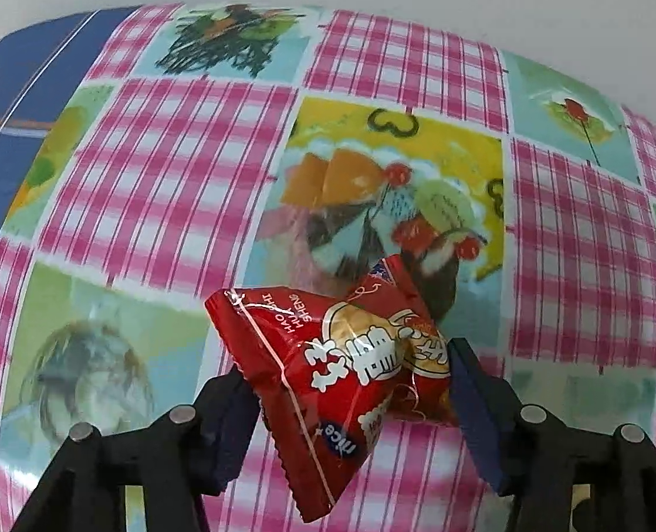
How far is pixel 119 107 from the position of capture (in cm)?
18.2

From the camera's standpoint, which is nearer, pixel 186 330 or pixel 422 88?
pixel 186 330

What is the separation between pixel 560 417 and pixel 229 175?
0.646 ft

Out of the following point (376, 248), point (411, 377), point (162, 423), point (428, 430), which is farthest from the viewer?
point (376, 248)

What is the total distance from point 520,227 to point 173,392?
0.178 meters

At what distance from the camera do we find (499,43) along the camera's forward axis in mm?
205

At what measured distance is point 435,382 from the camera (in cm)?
10.3

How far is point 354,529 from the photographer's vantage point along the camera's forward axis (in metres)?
0.119

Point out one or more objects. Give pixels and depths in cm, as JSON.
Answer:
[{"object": "red snack packet", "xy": [338, 378], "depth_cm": 8.9}]

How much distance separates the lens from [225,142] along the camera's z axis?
0.566 ft

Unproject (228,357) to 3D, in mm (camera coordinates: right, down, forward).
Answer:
(-41, 37, 141)

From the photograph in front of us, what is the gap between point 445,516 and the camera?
121mm

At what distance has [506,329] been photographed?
5.76 inches

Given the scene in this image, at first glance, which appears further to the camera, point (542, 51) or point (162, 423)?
point (542, 51)

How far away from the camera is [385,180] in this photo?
166 mm

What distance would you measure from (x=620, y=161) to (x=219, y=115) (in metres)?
0.262

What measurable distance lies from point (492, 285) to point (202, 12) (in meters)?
0.265

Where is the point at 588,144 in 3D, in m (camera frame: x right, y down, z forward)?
(0.171, -0.080, 0.184)
